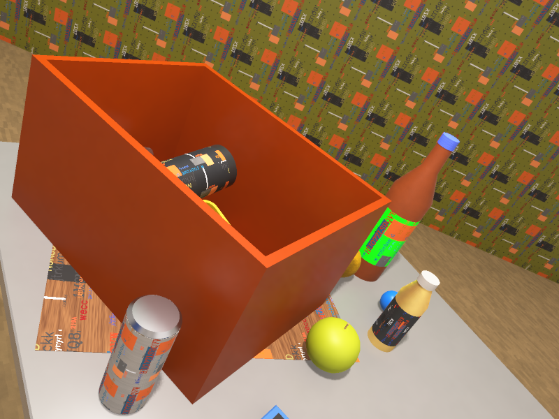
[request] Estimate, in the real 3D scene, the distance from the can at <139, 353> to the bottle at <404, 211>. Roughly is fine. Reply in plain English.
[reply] Straight line: 0.52 metres.
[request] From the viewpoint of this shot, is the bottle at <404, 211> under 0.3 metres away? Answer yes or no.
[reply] no
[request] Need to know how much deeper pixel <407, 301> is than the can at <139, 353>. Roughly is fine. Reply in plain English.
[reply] It's 0.26 metres farther away.
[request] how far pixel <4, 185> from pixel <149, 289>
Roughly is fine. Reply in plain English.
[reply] About 0.33 metres.
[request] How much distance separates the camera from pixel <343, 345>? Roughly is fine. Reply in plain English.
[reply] About 0.61 metres from the camera.
